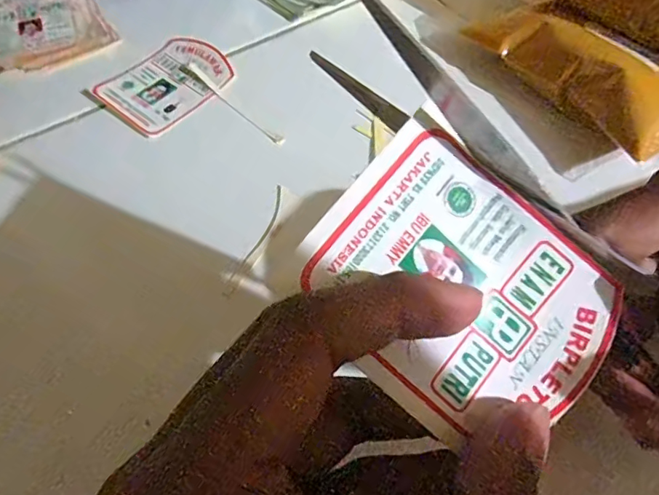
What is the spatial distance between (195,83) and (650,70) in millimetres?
242

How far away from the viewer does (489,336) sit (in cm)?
12.4

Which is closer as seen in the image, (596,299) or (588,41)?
(596,299)

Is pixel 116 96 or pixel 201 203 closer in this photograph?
pixel 116 96

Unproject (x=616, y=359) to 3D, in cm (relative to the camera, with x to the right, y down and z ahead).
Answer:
(8.8, 3.4, 15.3)

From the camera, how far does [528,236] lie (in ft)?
0.418

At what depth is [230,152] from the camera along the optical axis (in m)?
0.327

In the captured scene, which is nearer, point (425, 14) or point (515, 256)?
point (515, 256)

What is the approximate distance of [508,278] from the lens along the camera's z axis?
0.127 metres

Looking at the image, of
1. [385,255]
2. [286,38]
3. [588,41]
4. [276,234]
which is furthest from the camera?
[286,38]

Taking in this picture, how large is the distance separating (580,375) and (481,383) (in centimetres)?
2.6

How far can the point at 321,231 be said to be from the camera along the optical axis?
0.118 m

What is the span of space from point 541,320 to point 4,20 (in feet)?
1.139

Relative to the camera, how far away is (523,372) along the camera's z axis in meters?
0.125

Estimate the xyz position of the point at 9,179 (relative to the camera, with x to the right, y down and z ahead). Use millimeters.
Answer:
(-162, -34, 253)

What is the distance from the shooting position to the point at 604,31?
26.7 cm

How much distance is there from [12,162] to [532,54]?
28.2 cm

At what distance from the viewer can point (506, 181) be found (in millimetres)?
127

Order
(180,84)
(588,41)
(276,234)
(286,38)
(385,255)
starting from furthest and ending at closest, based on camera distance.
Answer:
(286,38) → (180,84) → (588,41) → (276,234) → (385,255)

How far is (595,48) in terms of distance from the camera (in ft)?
0.855

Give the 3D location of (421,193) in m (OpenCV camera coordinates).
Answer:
(0.023, -0.013, 0.124)

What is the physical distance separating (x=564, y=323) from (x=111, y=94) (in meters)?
0.262

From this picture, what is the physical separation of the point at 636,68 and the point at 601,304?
0.187 meters
